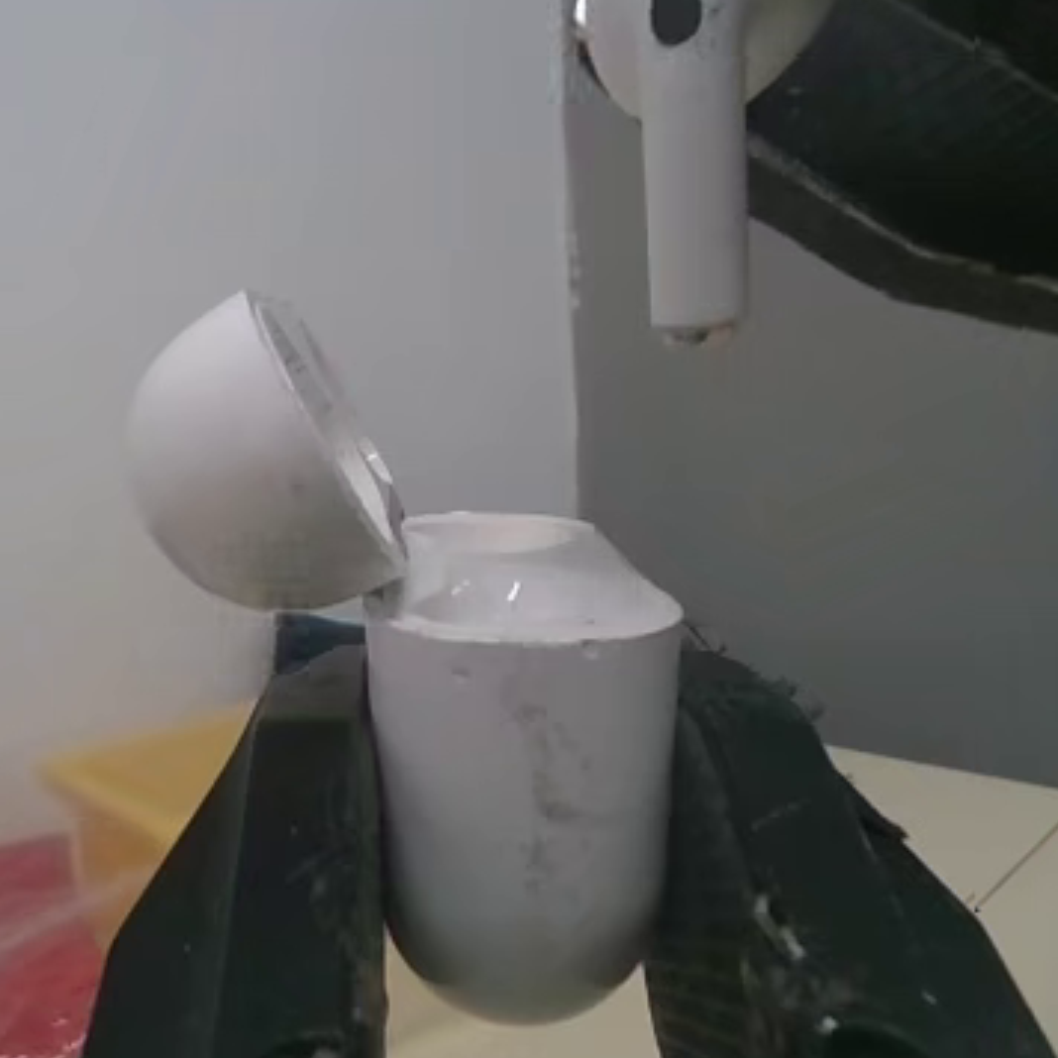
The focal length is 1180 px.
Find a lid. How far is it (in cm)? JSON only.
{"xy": [263, 488], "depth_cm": 7.2}
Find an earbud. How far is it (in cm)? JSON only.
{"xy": [696, 1], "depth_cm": 7.2}
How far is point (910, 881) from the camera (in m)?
0.07
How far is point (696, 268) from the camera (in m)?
0.08
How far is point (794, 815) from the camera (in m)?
0.07
